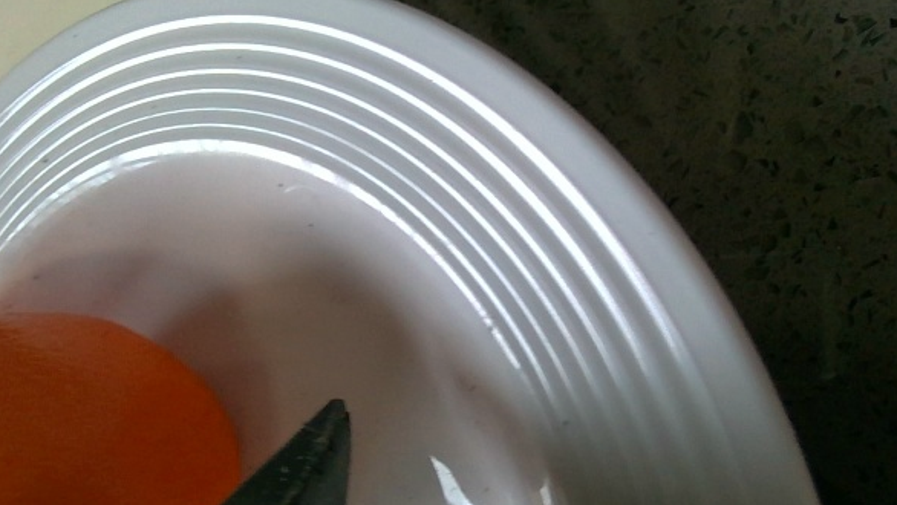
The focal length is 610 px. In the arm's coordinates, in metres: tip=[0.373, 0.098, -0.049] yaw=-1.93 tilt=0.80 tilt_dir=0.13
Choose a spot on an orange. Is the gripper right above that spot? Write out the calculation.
Orange: at (112, 453)
Spot straight below the gripper: (522, 422)
Error right in the image ≈ -0.057 m
Error up in the image ≈ -0.007 m
Image right, in the arm's axes = (cos(yaw), sin(yaw)) = (cos(-1.93), sin(-1.93)) = (-0.352, -0.936)
Image up, in the arm's axes = (-sin(yaw), cos(yaw)) = (0.936, -0.352)
Move = error right × image right + error up × image up = -0.057 × (-0.352, -0.936) + (-0.007) × (0.936, -0.352) = (0.014, 0.056) m
New position = tip + move = (0.373, 0.098) + (0.014, 0.056) = (0.387, 0.154) m
Distance to move = √(0.014² + 0.056²) = 0.058 m
Lined up (within 0.02 m)? 0.058 ≥ 0.02, so no
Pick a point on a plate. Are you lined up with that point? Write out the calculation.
Plate: at (279, 175)
Spot straight below the gripper: (522, 422)
Error right in the image ≈ -0.041 m
Error up in the image ≈ 0.042 m
Image right, in the arm's axes = (cos(yaw), sin(yaw)) = (cos(-1.93), sin(-1.93)) = (-0.352, -0.936)
Image up, in the arm's axes = (-sin(yaw), cos(yaw)) = (0.936, -0.352)
Move = error right × image right + error up × image up = -0.041 × (-0.352, -0.936) + 0.042 × (0.936, -0.352) = (0.054, 0.024) m
New position = tip + move = (0.373, 0.098) + (0.054, 0.024) = (0.427, 0.122) m
Distance to move = √(0.054² + 0.024²) = 0.059 m
Lined up (within 0.02 m)? 0.059 ≥ 0.02, so no
